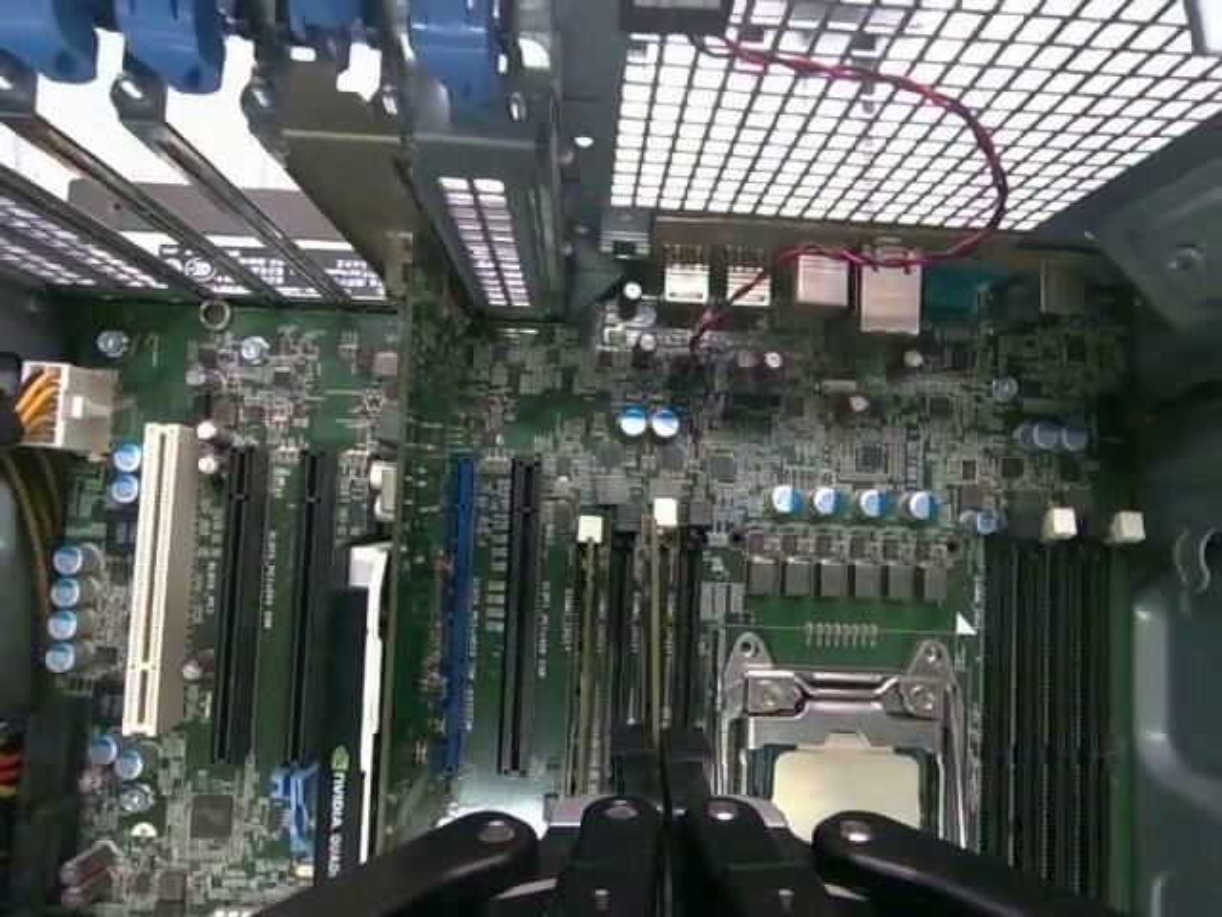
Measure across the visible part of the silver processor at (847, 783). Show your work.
Real size: about 4.4 cm
Edges: (773, 791), (921, 776)
Size in pixels = sqrt((921 - 773)^2 + (791 - 776)^2) = 149 px
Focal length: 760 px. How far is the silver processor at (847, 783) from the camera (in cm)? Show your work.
Depth = focal length * real size / size in pixels = 760 * 4.4 / 149 = 22.4 cm
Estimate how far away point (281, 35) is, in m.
0.117
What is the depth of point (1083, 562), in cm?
22.8
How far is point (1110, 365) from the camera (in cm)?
23.7
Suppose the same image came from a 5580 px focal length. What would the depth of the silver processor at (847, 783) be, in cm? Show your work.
Depth = focal length * real size / size in pixels = 5580 * 4.4 / 149 = 164.8 cm
